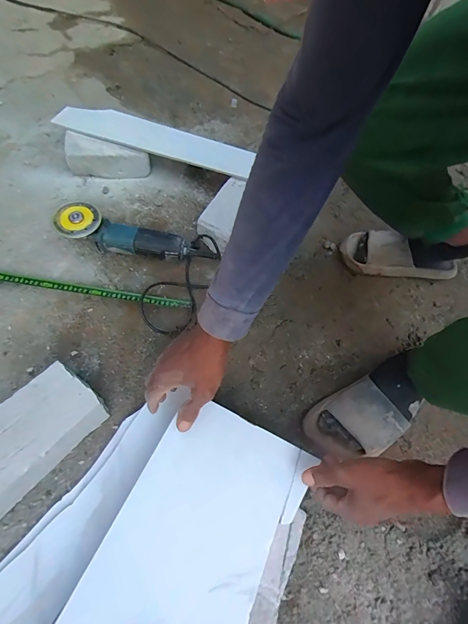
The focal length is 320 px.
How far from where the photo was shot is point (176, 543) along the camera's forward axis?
421 mm

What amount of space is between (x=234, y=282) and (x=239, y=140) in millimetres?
814

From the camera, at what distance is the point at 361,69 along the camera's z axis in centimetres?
26.1

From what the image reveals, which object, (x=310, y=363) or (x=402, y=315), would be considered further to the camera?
(x=402, y=315)

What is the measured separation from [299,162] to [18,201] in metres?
0.804

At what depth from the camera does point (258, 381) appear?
614mm

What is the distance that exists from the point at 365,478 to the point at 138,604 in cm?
30.9

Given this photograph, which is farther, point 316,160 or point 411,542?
point 411,542

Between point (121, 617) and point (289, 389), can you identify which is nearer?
point (121, 617)

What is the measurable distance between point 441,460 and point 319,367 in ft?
0.844

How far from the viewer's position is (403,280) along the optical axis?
30.48 inches

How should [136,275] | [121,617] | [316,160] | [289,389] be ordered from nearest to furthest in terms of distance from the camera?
[316,160], [121,617], [289,389], [136,275]

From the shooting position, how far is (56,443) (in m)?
0.469

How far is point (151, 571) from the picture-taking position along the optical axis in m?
0.402

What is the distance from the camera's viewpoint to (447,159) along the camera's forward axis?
0.433m

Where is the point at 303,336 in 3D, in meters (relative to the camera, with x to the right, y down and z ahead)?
(0.145, 0.050, 0.672)

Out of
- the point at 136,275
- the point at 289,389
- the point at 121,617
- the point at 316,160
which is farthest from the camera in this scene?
the point at 136,275

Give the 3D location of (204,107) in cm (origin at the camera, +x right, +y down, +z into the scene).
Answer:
(-10.3, -70.8, 111.6)

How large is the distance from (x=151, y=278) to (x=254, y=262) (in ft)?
1.340

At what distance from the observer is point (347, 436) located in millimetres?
543

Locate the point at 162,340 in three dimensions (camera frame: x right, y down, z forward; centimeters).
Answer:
(-14.1, 5.6, 64.0)

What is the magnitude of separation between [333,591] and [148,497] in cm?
30.8

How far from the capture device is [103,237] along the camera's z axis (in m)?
0.694
